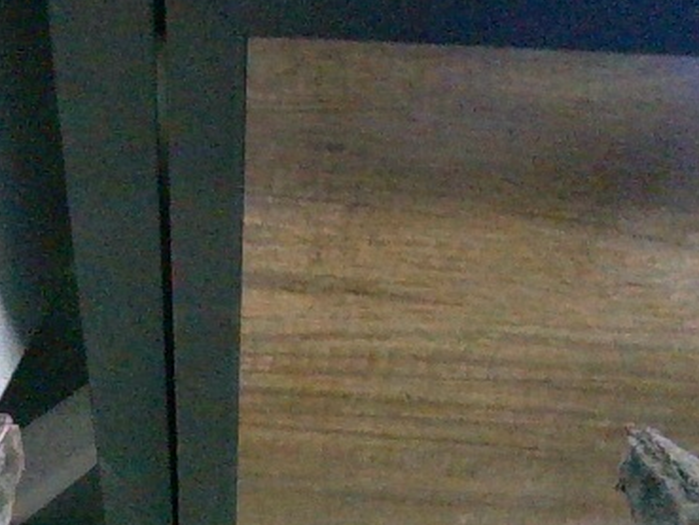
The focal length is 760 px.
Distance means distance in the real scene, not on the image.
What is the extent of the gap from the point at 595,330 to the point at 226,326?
14.8 centimetres

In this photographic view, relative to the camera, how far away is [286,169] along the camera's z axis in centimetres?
26.6

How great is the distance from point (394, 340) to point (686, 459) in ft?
0.715

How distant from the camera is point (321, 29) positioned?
9.29 inches

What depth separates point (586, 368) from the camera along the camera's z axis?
325 millimetres

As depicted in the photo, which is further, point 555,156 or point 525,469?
point 525,469

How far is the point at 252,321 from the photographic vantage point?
30.0 cm

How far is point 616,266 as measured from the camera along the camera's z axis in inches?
11.82

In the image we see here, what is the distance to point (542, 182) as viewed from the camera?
0.279 metres

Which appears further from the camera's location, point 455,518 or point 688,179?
point 455,518

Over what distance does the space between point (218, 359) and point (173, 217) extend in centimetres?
7.0

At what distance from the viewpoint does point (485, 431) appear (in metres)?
0.341

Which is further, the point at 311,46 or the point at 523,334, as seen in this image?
the point at 523,334

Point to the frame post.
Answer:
[105, 298]

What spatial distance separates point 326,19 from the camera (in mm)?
234

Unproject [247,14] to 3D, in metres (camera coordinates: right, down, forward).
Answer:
(-0.032, -0.076, 0.233)

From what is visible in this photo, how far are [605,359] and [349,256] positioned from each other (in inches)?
4.62

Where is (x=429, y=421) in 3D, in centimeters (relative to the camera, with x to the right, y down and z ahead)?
(3.4, 7.0, 33.7)
